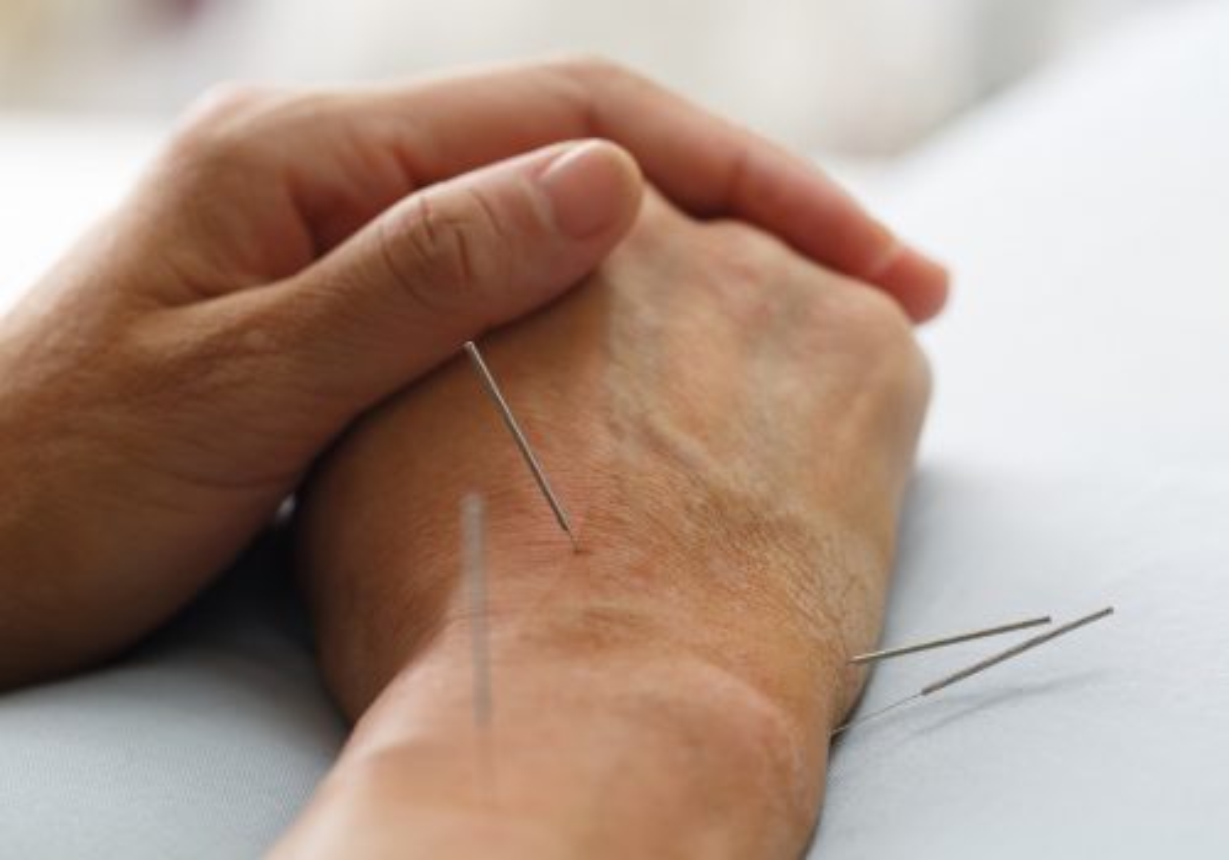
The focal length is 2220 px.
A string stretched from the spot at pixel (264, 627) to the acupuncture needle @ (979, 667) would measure 10.5cm.
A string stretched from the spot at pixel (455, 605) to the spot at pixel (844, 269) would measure 11.1cm.
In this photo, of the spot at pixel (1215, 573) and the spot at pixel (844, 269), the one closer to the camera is the spot at pixel (1215, 573).
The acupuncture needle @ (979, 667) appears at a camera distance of 27.9cm.
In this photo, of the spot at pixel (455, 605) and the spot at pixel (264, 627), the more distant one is the spot at pixel (264, 627).
